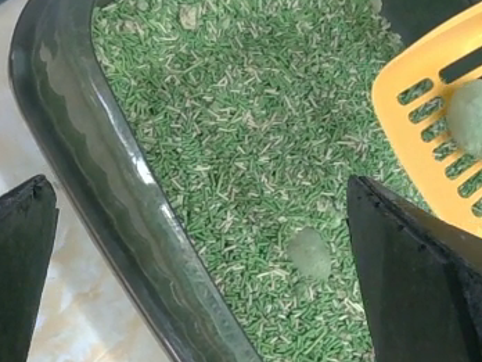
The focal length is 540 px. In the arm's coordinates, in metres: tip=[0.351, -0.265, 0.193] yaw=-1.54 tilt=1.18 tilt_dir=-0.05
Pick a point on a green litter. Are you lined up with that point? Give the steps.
Green litter: at (241, 58)
Going straight down, the gripper lands at: (169, 223)
Offset right in the image ≈ 0.051 m
Offset up in the image ≈ 0.108 m
Image right, in the arm's axes = (cos(yaw), sin(yaw)) = (cos(-1.54), sin(-1.54)) = (0.031, -1.000)
Image up, in the arm's axes = (-sin(yaw), cos(yaw)) = (1.000, 0.031)
Move = offset right · image right + offset up · image up = 0.051 · (0.031, -1.000) + 0.108 · (1.000, 0.031) = (0.110, -0.048) m
Target = tip + move = (0.351, -0.265) + (0.110, -0.048) = (0.461, -0.313) m
Length of the move = √(0.110² + (-0.048)²) = 0.120 m
Lined up (within 0.02 m)? 0.120 ≥ 0.02, so no
